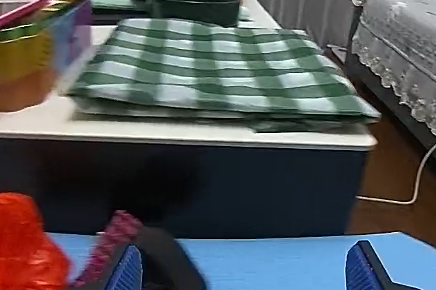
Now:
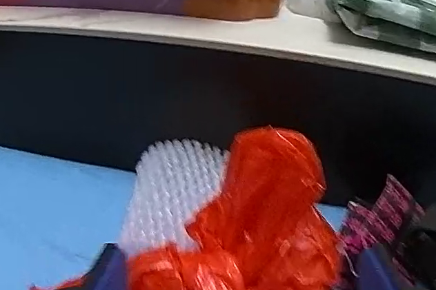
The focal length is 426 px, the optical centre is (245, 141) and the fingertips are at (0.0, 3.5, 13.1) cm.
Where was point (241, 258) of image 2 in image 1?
out of view
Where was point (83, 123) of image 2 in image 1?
out of view
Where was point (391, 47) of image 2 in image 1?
[111, 117]
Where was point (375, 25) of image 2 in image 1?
[97, 103]
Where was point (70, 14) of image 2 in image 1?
out of view
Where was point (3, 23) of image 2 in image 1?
out of view
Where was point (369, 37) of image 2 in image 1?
[94, 112]
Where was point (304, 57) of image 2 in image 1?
[45, 136]
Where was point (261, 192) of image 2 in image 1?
out of view
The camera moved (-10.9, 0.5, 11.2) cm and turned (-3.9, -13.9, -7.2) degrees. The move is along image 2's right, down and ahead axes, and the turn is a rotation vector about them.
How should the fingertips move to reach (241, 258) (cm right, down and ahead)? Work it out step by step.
Match in image 1: out of view, so can't triangulate
Depth ≈ 16.5 cm
Right of the camera ≈ -0.2 cm
Down from the camera ≈ 4.7 cm
From the fingertips = (right, down, depth) - fingertips = (-0.2, 4.7, 16.5) - (0.0, 3.5, 13.1) = (-0.2, 1.2, 3.4) cm
Between the fingers? no
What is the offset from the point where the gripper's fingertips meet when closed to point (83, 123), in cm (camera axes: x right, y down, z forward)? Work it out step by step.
Match in image 1: out of view, so can't triangulate
Depth ≈ 27.2 cm
Right of the camera ≈ -10.9 cm
Down from the camera ≈ -1.2 cm
From the fingertips = (right, down, depth) - fingertips = (-10.9, -1.2, 27.2) - (0.0, 3.5, 13.1) = (-10.9, -4.7, 14.1) cm
Between the fingers? no
